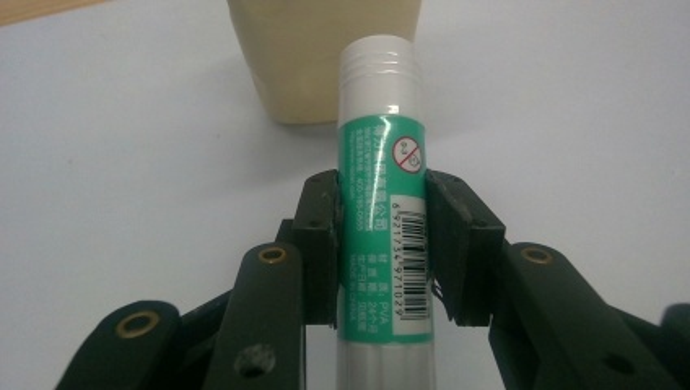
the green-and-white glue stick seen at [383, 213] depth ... 9.3 centimeters
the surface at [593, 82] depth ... 22.1 centimeters
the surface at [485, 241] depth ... 7.5 centimeters
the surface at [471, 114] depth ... 21.3 centimeters
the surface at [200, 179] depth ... 19.9 centimeters
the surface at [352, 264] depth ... 9.2 centimeters
